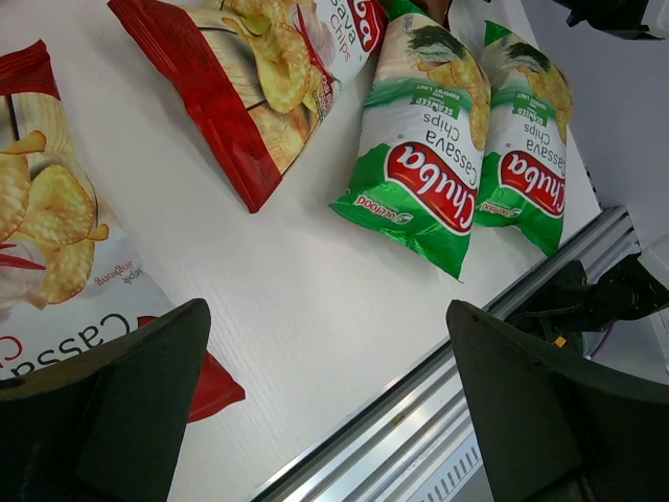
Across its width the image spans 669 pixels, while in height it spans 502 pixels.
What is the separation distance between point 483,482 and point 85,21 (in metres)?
0.60

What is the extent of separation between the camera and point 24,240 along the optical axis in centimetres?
21.9

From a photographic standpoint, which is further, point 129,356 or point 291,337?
point 291,337

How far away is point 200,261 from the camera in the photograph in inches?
13.40

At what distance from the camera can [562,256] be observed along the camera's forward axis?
0.61m

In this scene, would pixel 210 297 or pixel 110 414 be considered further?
pixel 210 297

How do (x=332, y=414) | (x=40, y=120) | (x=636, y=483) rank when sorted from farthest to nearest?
(x=332, y=414) → (x=40, y=120) → (x=636, y=483)

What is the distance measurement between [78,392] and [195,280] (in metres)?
0.28

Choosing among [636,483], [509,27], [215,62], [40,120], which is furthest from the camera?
[509,27]

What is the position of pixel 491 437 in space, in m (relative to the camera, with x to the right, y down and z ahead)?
(0.042, 0.050, 0.110)

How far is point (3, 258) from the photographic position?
0.21 metres

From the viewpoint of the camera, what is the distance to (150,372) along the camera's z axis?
0.10m

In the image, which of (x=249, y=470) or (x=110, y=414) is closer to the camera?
(x=110, y=414)

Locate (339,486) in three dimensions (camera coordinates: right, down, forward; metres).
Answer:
(0.003, 0.215, 0.376)

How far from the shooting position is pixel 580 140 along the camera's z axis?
0.73 meters

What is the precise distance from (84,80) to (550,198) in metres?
0.50

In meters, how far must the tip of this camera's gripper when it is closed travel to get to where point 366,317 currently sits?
0.27

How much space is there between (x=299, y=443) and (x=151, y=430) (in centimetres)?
29.2

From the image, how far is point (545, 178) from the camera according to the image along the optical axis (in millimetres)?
487

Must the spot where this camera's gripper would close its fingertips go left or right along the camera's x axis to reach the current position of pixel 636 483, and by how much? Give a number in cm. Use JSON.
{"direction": "right", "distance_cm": 4.8}

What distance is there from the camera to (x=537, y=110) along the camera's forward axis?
48.8cm

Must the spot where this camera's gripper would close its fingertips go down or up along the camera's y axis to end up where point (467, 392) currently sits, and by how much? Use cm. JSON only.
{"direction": "down", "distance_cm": 2.4}

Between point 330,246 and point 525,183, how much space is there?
24.7 centimetres

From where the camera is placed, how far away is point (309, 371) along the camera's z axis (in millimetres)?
377

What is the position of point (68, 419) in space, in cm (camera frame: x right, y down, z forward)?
(-4.5, 2.8, 6.8)

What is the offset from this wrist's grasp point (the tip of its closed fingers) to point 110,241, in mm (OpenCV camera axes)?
(-144, -28, 111)

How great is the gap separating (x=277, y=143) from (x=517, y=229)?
377mm
